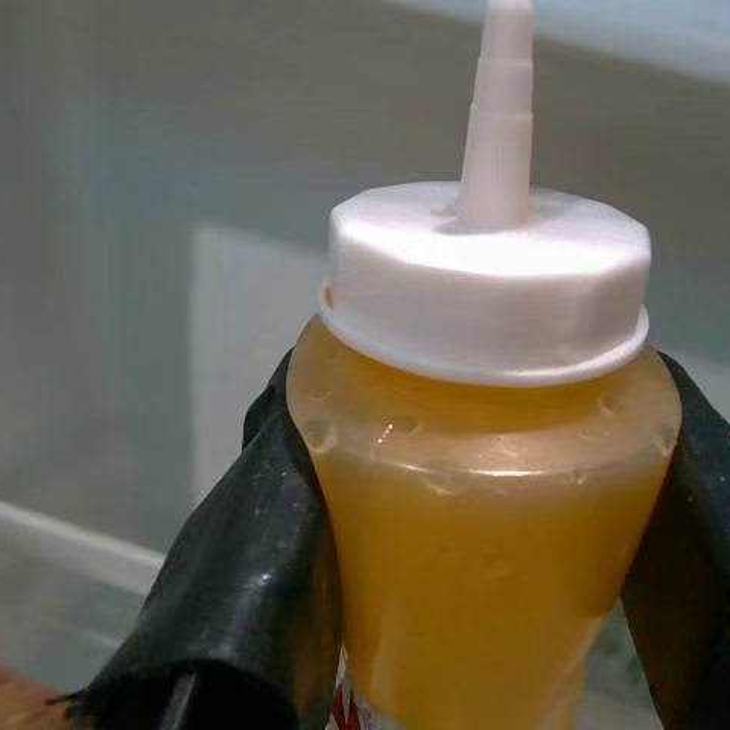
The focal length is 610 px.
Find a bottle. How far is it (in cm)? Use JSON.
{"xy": [485, 409], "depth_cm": 5.8}
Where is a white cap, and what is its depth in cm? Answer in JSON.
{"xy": [482, 280], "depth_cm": 5.4}
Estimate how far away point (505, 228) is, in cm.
6.0
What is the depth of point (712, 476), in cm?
6.2
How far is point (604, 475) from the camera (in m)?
0.059
